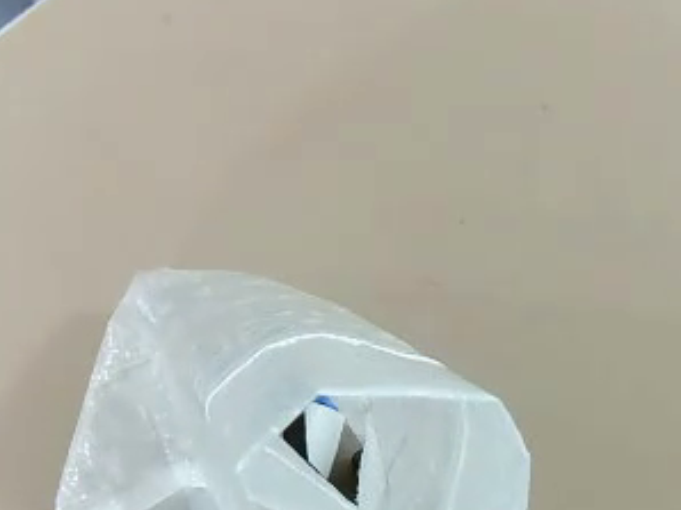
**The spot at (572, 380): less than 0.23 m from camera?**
No.

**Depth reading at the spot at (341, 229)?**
~0.386 m.

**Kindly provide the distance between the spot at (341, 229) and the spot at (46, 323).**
~0.140 m.

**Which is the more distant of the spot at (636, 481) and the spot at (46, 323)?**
The spot at (636, 481).

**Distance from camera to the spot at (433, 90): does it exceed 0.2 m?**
Yes.

